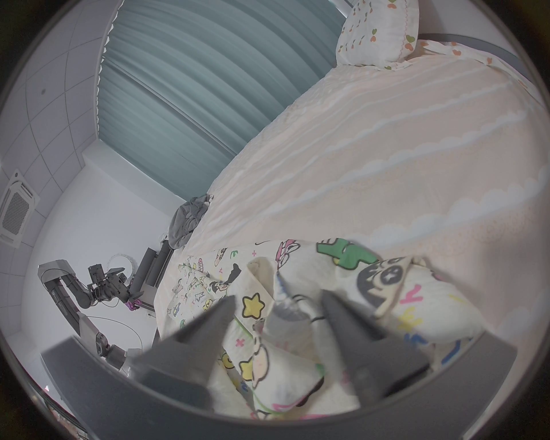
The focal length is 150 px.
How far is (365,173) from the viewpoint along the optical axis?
0.439 feet

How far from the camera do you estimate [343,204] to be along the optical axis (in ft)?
0.449

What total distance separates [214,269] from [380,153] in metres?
0.312

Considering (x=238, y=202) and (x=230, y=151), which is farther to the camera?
(x=230, y=151)

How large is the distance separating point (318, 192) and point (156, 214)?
2.954m

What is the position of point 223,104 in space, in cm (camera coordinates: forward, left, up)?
(117.0, 50.0, 113.3)

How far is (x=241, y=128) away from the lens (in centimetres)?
137.6

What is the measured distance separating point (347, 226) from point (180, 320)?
38.7cm

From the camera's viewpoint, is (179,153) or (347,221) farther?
(179,153)

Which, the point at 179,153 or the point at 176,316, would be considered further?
the point at 179,153

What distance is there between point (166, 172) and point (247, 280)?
2700 mm

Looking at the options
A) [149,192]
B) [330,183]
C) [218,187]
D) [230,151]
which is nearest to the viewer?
[330,183]

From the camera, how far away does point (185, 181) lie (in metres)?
2.126

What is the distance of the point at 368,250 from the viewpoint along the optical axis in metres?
0.100

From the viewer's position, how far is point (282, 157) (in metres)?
0.338

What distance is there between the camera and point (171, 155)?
1.733 metres

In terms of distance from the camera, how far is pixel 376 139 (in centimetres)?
14.3

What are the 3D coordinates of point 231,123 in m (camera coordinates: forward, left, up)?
(1.334, 0.452, 1.009)

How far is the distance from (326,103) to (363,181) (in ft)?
1.181

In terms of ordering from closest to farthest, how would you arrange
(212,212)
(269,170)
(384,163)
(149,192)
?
(384,163) → (269,170) → (212,212) → (149,192)

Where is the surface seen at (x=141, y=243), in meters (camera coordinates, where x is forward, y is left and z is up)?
(2.007, 2.303, -0.405)

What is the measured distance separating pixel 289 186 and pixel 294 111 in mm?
550

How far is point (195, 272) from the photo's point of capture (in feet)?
1.026
